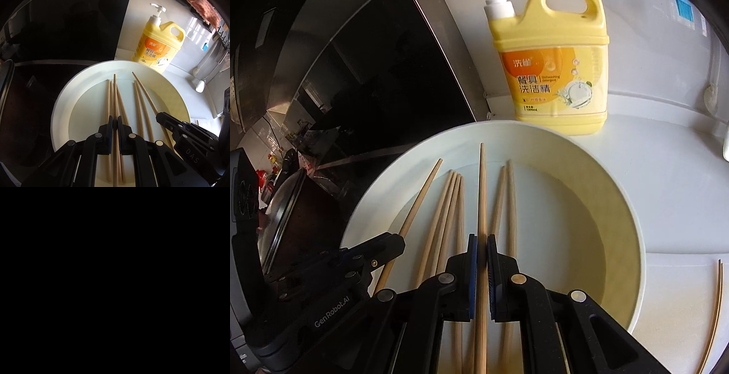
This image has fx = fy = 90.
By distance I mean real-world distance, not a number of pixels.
Question: For the log: distance between point <49, 103> and point <64, 32>? Use a full sentence.
Answer: The straight-line distance between point <49, 103> and point <64, 32> is 20.8 cm.

Question: Which one's further back, point <155, 72> or point <137, 31>? Use a full sentence.
Answer: Comparing point <155, 72> with point <137, 31>, the object at greater depth is point <137, 31>.

Question: Depth-wise, which is further back, point <161, 46> or point <49, 103>? Use a full sentence.
Answer: Checking point <161, 46> against point <49, 103>, the farther from the camera turns out to be point <161, 46>.

Question: Could you estimate how far point <131, 40> is from the camera? Use a full sentence.
Answer: Seen from the camera, point <131, 40> lies at a depth of 28.4 cm.

Question: What is the distance between the camera and point <64, 32>? Use a full sentence.
Answer: Point <64, 32> appears at a camera distance of 17.9 cm.

Question: How far is point <108, 157> from where the picture was taken? Use a full sentence.
Answer: Relative to the camera, point <108, 157> sits at a depth of 13.8 cm.

